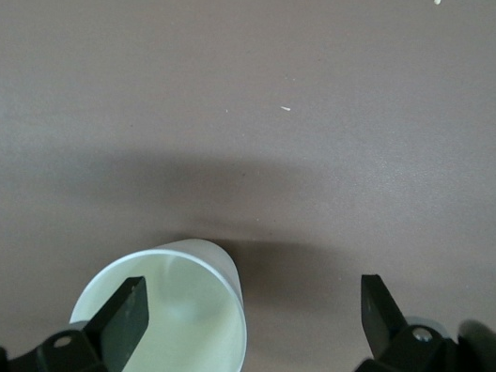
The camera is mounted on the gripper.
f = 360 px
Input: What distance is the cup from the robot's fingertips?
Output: 9.2cm
